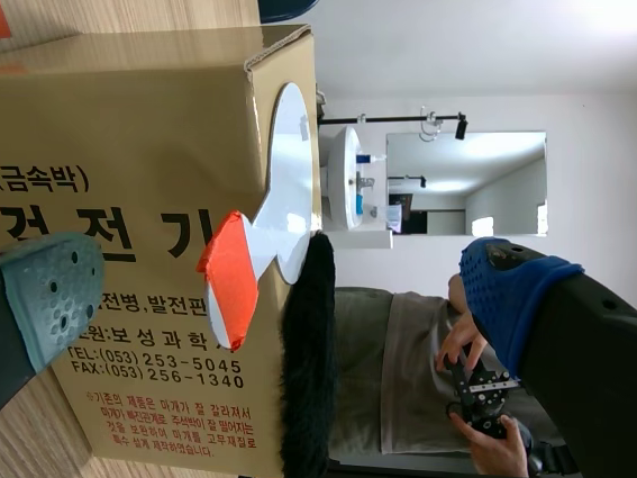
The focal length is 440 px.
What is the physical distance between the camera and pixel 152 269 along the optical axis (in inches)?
5.79

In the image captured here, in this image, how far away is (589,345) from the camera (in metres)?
0.073

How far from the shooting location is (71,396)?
19.2 centimetres

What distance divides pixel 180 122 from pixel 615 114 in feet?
8.748

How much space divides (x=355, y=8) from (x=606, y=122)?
4.877 feet

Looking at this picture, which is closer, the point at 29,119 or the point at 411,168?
the point at 29,119

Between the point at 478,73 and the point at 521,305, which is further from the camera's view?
the point at 478,73

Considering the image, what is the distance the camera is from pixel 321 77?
2207mm

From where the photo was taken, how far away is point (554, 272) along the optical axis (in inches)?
3.24

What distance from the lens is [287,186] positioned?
0.467 ft

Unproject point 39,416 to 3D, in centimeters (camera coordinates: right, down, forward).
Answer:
(-11.8, 7.5, 18.5)

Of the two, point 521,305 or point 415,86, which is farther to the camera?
point 415,86

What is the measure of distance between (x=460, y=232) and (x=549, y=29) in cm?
115.1

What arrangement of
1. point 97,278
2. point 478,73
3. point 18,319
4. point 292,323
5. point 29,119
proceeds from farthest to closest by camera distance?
1. point 478,73
2. point 292,323
3. point 29,119
4. point 97,278
5. point 18,319

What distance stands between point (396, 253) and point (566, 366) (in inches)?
94.80

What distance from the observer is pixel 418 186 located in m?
2.602

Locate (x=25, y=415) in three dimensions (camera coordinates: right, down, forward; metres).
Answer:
(-0.119, 0.071, 0.176)

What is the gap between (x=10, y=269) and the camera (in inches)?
2.91

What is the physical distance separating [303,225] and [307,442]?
8.5 cm

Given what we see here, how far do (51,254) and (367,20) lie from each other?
6.031ft

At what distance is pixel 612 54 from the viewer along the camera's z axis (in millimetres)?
1832

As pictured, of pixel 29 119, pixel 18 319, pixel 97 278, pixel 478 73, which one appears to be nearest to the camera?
pixel 18 319

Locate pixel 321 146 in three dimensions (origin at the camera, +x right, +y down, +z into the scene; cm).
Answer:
(1.9, -51.4, 245.5)
